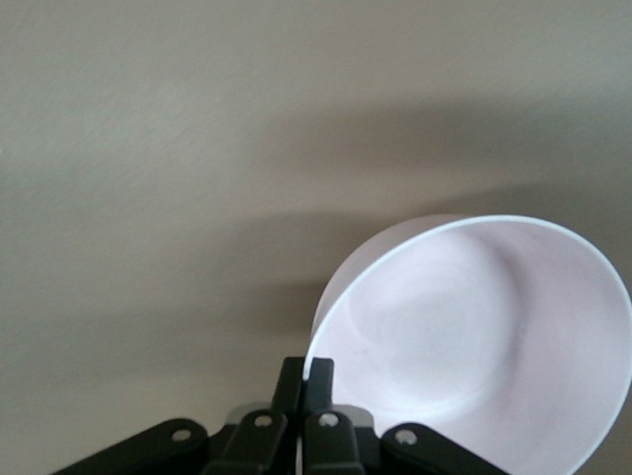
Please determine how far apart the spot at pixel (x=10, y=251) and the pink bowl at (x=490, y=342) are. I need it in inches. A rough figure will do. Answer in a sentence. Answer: The vector from the spot at pixel (x=10, y=251) to the pink bowl at (x=490, y=342) has a length of 9 inches.
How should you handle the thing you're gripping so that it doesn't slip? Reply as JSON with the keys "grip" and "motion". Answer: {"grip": "keep a steady, gentle pinch on the rim", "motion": "move slowly and avoid sudden jerks"}
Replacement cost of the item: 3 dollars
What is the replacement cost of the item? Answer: 3 dollars
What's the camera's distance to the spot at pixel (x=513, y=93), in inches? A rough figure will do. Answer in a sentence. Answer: Along the camera's viewing axis, the spot at pixel (x=513, y=93) is 9 inches out.
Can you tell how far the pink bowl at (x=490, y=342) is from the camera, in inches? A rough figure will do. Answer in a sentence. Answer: The pink bowl at (x=490, y=342) lies at roughly 8 inches from the camera.
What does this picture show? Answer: A black gripper is holding a pale pinkish-white, round, open container by its rim against a plain greyish-beige surface.
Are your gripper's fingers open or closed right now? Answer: They are closed together.
